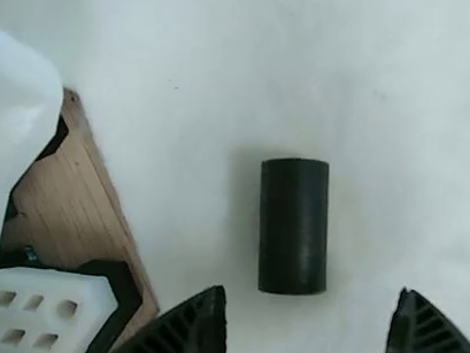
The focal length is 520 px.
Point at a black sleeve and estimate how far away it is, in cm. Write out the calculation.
Position in the image: (293, 224)
Edge pixels: (292, 295), (295, 158)
Apparent size = √((295 − 292)² + (295 − 158)²) = 137 px
Actual size ≈ 3.6 cm
Distance = focal length × actual size / apparent size = 520 × 3.6 / 137 = 13.7 cm
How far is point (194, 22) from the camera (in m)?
0.150
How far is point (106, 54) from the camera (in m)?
0.151
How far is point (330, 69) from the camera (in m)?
0.148
